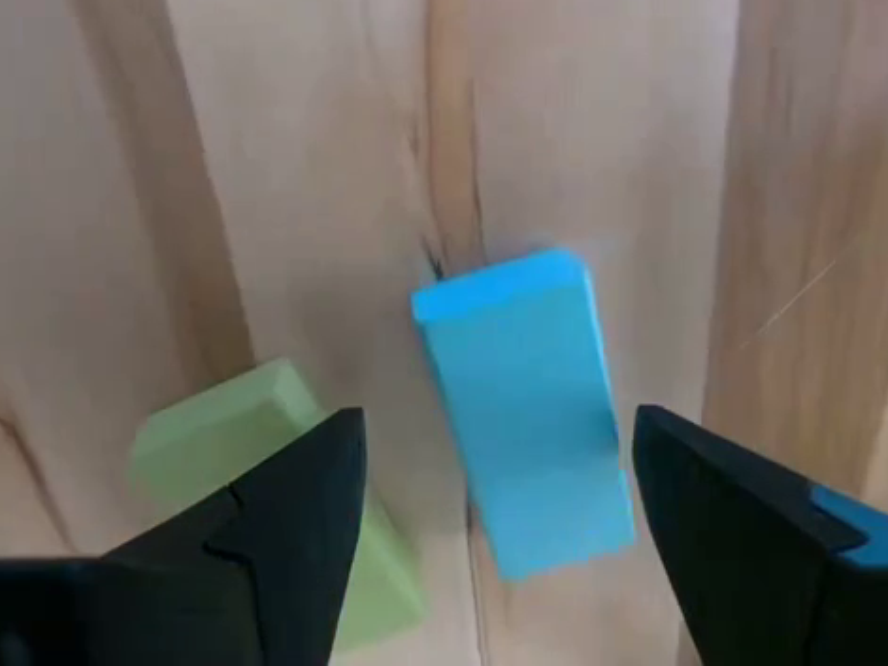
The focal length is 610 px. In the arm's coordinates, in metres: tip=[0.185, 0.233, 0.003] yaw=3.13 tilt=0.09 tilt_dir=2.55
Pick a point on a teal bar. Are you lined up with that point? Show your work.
Teal bar: pixel (530, 412)
Spot straight below the gripper: (507, 421)
Gap right in the image ≈ 0.005 m
Gap up in the image ≈ 0.001 m
Image right, in the arm's axes = (cos(yaw), sin(yaw)) = (cos(3.13), sin(3.13)) = (-1.000, 0.012)
Image up, in the arm's axes = (-sin(yaw), cos(yaw)) = (-0.012, -1.000)
Move = gap right × image right + gap up × image up = 0.005 × (-1.000, 0.012) + 0.001 × (-0.012, -1.000) = (-0.005, -0.001) m
Goal = tip + move = (0.185, 0.233) + (-0.005, -0.001) = (0.180, 0.232) m
Length of the move = √((-0.005)² + (-0.001)²) = 0.005 m
Lined up (within 0.02 m)? 0.005 < 0.02, so yes
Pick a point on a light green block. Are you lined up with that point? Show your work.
Light green block: pixel (234, 436)
Spot straight below the gripper: (507, 421)
Gap right in the image ≈ -0.048 m
Gap up in the image ≈ -0.001 m
Image right, in the arm's axes = (cos(yaw), sin(yaw)) = (cos(3.13), sin(3.13)) = (-1.000, 0.012)
Image up, in the arm's axes = (-sin(yaw), cos(yaw)) = (-0.012, -1.000)
Move = gap right × image right + gap up × image up = -0.048 × (-1.000, 0.012) + (-0.001) × (-0.012, -1.000) = (0.048, 0.000) m
Goal = tip + move = (0.185, 0.233) + (0.048, 0.000) = (0.233, 0.233) m
Length of the move = √(0.048² + 0.000²) = 0.048 m
Lined up (within 0.02 m)? 0.048 ≥ 0.02, so no
